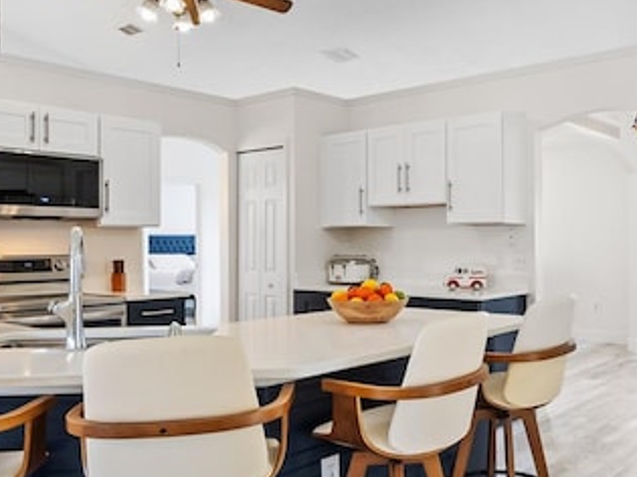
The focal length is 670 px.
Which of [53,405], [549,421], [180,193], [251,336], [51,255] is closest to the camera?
[53,405]

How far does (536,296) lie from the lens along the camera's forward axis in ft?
16.5

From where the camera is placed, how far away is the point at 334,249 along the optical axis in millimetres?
6210

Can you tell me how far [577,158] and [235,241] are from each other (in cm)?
431

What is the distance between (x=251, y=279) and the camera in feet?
20.8

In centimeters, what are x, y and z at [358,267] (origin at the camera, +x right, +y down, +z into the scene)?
(38, 26, 588)

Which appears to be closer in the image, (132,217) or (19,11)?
(132,217)

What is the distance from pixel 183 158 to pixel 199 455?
9.29 m

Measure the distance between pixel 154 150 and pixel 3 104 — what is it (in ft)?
3.61

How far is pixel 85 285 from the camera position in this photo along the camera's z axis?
18.0ft

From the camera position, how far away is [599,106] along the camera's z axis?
465 centimetres

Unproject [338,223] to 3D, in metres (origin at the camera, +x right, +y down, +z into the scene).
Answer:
(0.20, -0.13, 5.96)

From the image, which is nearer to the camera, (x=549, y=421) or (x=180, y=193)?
(x=549, y=421)

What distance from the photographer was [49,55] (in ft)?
25.5

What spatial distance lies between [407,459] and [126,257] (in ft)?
13.6

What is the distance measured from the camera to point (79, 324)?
2.34 meters

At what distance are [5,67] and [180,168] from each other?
5505 millimetres

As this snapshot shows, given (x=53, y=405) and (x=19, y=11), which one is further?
(x=19, y=11)

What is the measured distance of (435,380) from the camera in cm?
194

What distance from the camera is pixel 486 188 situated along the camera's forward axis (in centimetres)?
491

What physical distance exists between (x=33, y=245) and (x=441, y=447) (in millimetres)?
4072

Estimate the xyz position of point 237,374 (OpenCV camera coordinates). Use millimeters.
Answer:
(-183, 326, 1650)

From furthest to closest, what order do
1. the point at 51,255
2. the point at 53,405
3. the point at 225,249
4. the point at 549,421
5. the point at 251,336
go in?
the point at 225,249 → the point at 51,255 → the point at 549,421 → the point at 251,336 → the point at 53,405
